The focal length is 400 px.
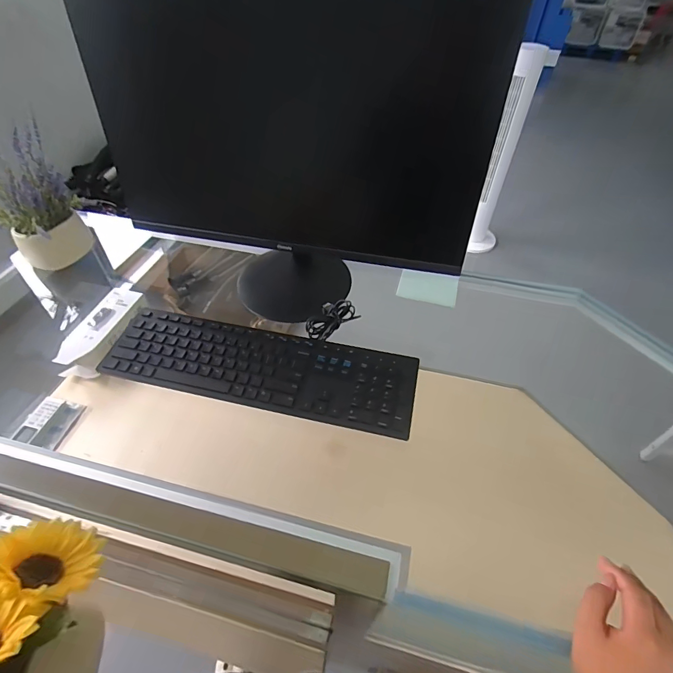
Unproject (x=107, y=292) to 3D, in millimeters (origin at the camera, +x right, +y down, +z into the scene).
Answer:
(-565, -108, 980)

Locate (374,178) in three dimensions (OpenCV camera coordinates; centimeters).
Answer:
(10.9, -45.8, 115.3)

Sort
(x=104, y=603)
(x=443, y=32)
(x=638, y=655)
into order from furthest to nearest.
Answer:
(x=443, y=32)
(x=104, y=603)
(x=638, y=655)

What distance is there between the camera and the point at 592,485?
29.83 inches

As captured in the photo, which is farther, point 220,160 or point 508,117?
point 508,117

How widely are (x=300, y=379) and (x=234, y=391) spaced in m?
0.09

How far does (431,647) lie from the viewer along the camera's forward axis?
1.982 ft

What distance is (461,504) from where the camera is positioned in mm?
837

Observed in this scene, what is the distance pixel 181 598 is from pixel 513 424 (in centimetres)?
71.4

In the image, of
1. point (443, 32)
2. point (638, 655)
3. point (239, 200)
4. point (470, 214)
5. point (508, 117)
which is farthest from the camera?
point (508, 117)

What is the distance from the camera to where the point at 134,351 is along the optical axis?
576mm

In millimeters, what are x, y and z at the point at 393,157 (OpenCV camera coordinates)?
(159, -498, 1107)

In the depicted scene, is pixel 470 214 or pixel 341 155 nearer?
pixel 470 214

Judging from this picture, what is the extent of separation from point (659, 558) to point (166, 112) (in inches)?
50.40

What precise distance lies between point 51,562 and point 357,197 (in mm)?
1110

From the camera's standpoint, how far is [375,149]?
1.10m

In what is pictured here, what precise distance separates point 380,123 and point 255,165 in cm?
35.3

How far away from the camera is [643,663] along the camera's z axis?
0.32 meters

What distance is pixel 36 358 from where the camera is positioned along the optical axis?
89.3cm

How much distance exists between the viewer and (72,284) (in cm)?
95.1

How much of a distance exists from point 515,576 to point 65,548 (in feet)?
2.54

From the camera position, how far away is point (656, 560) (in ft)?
2.22

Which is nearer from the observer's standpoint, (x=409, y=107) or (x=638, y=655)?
(x=638, y=655)
